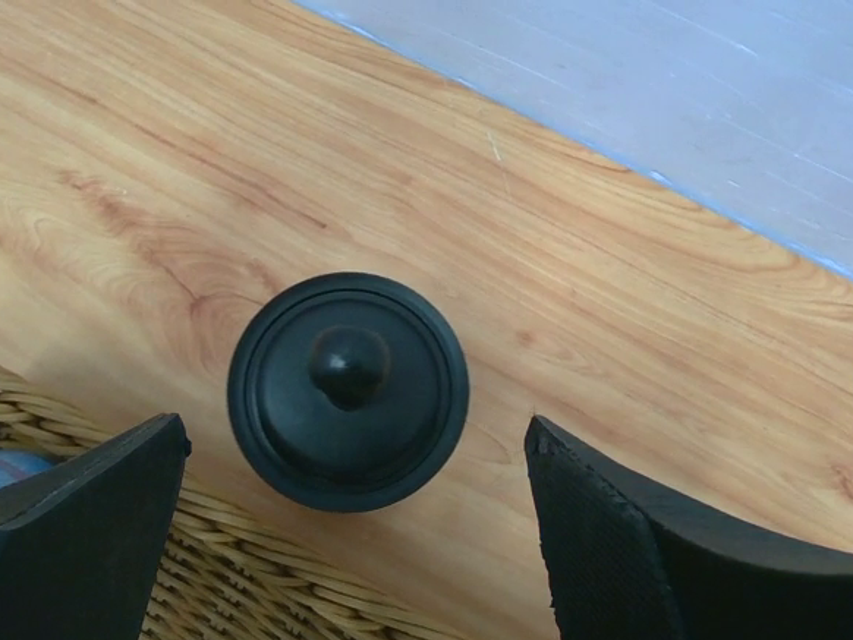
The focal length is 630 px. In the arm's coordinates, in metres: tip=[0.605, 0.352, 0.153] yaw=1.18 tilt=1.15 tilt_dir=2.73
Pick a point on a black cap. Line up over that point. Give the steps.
Black cap: at (346, 372)
Where the gripper would land: (348, 434)
Offset right in the image ≈ 0.000 m
Offset up in the image ≈ 0.006 m
Image right, in the arm's axes = (cos(yaw), sin(yaw)) = (cos(1.18), sin(1.18)) = (0.381, 0.925)
Image up, in the arm's axes = (-sin(yaw), cos(yaw)) = (-0.925, 0.381)
Move = offset right × image right + offset up × image up = 0.000 × (0.381, 0.925) + 0.006 × (-0.925, 0.381) = (-0.006, 0.002) m
Target = tip + move = (0.605, 0.352) + (-0.006, 0.002) = (0.599, 0.354) m
Length of the move = √((-0.006)² + 0.002²) = 0.006 m
Lined up already (within 0.02 m)? 0.006 < 0.02, so yes
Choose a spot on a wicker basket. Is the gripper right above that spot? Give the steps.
Wicker basket: at (268, 629)
Where the gripper would land: (348, 434)
Offset right in the image ≈ -0.030 m
Offset up in the image ≈ -0.061 m
Image right, in the arm's axes = (cos(yaw), sin(yaw)) = (cos(1.18), sin(1.18)) = (0.381, 0.925)
Image up, in the arm's axes = (-sin(yaw), cos(yaw)) = (-0.925, 0.381)
Move = offset right × image right + offset up × image up = -0.030 × (0.381, 0.925) + (-0.061) × (-0.925, 0.381) = (0.045, -0.051) m
Target = tip + move = (0.605, 0.352) + (0.045, -0.051) = (0.650, 0.301) m
Length of the move = √(0.045² + (-0.051)²) = 0.068 m
Lined up (within 0.02 m)? 0.068 ≥ 0.02, so no
